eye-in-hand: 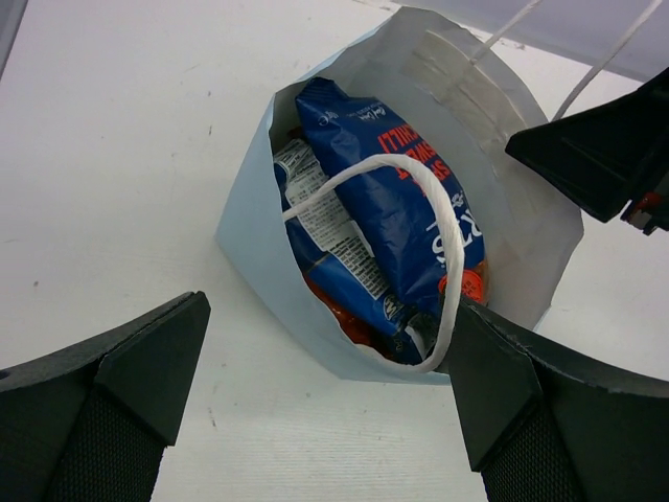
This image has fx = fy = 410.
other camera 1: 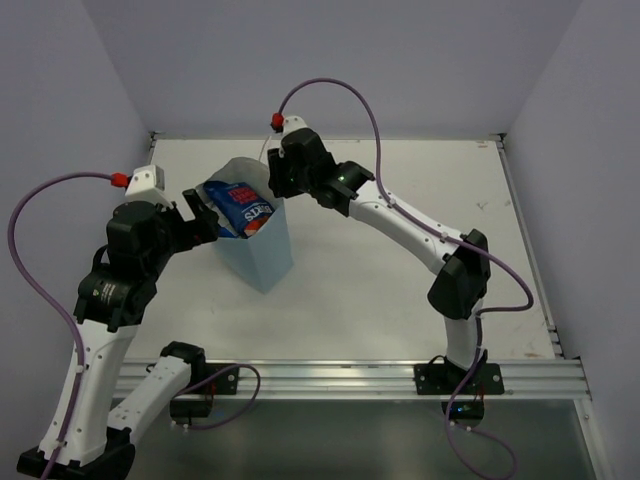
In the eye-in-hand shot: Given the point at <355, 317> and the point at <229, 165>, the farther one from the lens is the point at <229, 165>.
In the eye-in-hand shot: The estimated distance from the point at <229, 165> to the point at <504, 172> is 30.4cm.
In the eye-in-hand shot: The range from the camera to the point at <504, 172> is 28.1cm.
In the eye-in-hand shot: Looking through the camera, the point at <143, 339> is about 10.0cm away.
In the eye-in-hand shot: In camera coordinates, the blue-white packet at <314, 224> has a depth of 25.6cm.
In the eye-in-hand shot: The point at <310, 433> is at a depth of 42.0cm.
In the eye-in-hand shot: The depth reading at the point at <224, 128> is 47.1cm.
